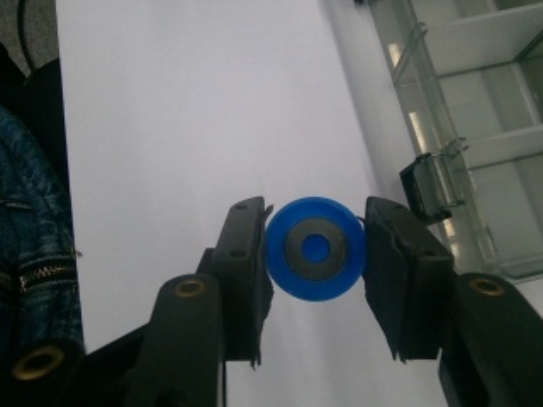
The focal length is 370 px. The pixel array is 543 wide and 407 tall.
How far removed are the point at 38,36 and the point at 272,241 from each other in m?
1.175

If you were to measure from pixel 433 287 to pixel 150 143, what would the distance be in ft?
0.481

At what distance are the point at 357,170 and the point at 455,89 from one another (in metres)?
0.064

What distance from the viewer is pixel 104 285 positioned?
0.164 m

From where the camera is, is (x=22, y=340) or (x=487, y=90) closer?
(x=487, y=90)

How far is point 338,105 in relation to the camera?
17.7 cm

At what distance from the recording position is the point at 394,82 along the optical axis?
175 mm

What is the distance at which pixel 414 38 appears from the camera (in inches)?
5.53

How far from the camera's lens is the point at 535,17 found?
0.145m

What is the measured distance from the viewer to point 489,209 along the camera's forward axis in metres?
0.163

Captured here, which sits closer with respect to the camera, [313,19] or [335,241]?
[335,241]

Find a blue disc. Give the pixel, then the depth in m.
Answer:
[314,248], 0.091 m

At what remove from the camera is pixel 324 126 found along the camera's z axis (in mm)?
175

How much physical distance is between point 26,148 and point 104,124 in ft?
0.390

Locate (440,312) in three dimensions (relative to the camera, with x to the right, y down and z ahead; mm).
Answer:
(33, 21, 70)

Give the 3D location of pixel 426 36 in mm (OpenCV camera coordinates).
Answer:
(61, -66, 143)

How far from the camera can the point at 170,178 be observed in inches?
6.80

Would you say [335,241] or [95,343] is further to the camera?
[95,343]
